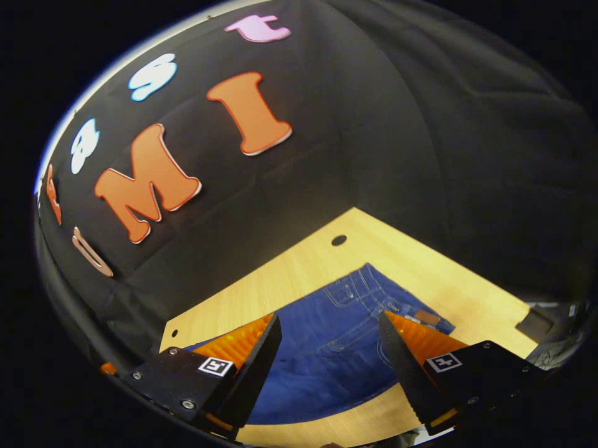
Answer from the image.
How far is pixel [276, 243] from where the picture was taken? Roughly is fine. 65 cm.
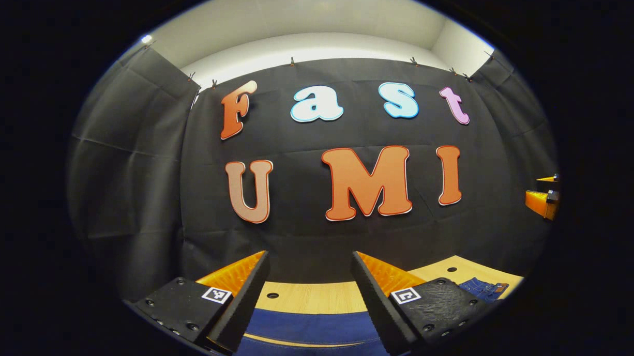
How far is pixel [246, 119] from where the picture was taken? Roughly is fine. 80 cm.
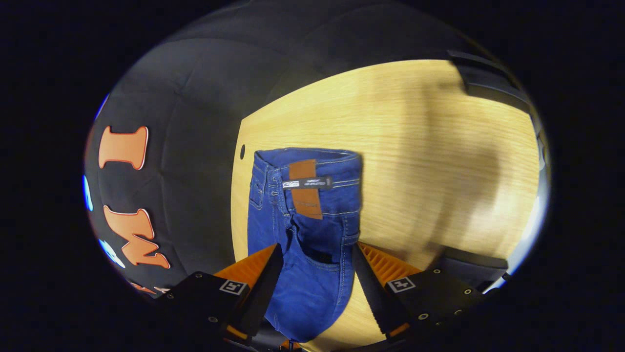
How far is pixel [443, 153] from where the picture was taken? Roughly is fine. 9 cm.
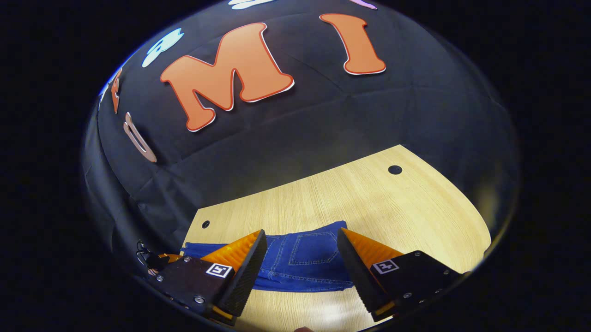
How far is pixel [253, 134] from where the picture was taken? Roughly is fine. 42 cm.
